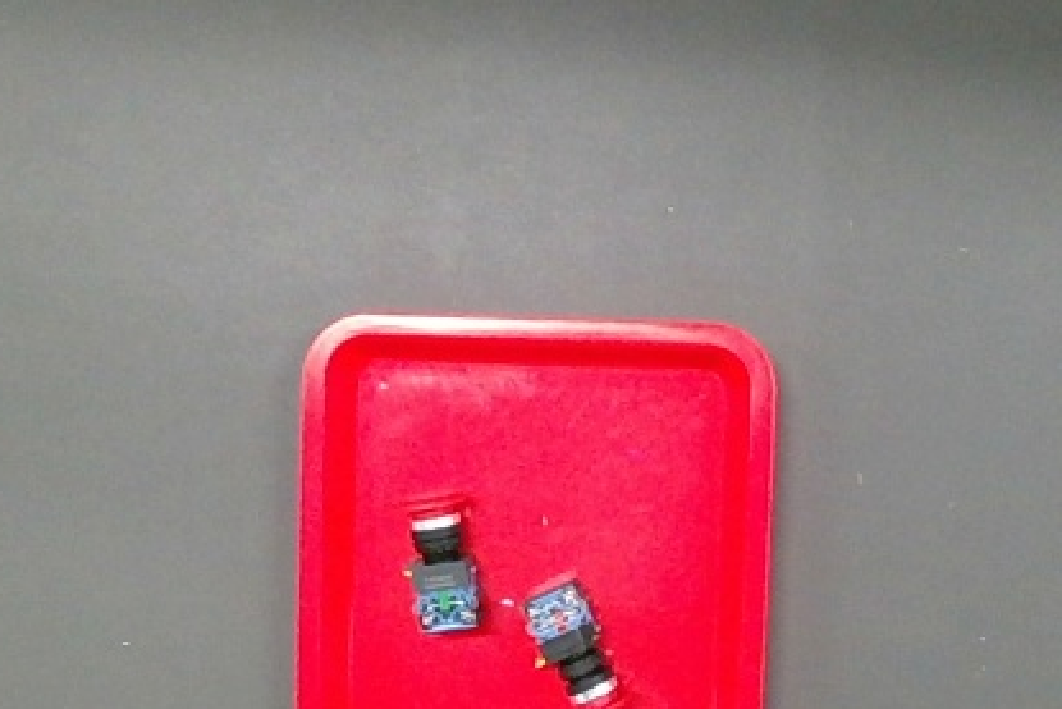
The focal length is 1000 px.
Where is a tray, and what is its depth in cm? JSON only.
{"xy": [602, 451], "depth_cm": 58.0}
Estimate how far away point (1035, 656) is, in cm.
57.1
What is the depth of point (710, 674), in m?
0.58
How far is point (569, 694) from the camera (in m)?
0.56
